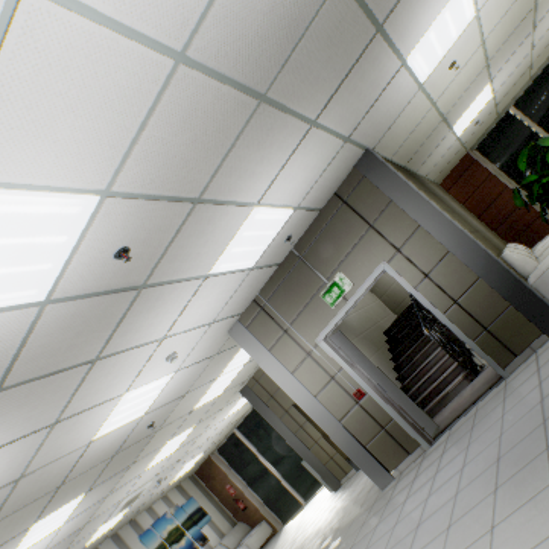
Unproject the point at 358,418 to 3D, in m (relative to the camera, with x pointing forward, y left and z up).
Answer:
(6.77, -1.22, -2.09)

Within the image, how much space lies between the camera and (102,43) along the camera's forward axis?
102 inches

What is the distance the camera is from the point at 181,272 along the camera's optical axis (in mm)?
5030

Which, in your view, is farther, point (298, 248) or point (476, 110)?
point (476, 110)

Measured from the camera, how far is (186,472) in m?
14.9

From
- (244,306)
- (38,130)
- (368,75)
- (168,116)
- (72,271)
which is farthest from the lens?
(244,306)

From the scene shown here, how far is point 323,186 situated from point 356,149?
612 millimetres

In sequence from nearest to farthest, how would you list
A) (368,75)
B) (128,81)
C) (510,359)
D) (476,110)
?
(128,81)
(368,75)
(510,359)
(476,110)

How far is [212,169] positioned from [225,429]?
39.2ft

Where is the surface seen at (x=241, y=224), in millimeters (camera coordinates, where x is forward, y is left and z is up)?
(5224, 323, 507)

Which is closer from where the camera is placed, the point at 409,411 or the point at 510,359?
the point at 510,359

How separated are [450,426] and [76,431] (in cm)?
474

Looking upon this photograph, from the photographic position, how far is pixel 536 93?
1084 cm

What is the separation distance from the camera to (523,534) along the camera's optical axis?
2.51 metres

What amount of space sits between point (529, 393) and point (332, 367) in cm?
292

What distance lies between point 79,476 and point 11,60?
21.7 feet

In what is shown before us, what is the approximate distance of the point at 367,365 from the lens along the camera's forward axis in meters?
7.07

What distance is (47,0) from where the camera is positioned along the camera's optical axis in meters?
2.28

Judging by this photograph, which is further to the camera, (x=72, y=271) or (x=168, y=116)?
(x=72, y=271)

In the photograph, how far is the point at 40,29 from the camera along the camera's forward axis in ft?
7.68

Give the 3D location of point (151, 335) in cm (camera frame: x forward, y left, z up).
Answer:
(559, 134, -70)

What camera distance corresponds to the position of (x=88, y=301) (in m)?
4.18

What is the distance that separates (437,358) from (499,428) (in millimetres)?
4385
